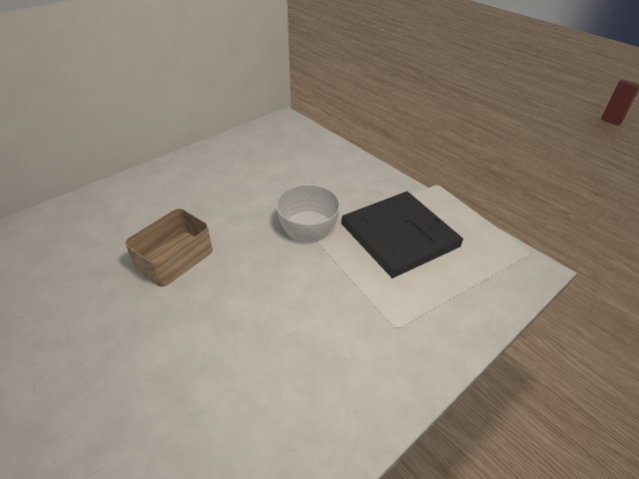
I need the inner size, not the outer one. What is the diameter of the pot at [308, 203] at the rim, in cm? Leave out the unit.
14.7
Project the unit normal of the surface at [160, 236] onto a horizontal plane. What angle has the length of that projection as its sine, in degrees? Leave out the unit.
90
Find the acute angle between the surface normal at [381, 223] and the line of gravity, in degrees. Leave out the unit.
0
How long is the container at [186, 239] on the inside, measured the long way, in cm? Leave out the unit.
15.3
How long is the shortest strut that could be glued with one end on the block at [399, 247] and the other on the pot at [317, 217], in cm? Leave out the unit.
1.4
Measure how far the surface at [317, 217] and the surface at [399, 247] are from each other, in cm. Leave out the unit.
23.7
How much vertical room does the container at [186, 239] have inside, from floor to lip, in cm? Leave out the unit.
7.4
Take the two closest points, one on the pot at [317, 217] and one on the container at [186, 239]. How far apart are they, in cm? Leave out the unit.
16.5
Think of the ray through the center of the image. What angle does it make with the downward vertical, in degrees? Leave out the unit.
47
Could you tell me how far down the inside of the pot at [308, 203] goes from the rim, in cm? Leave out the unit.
7.1
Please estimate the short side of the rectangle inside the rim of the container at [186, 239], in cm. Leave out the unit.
10.9
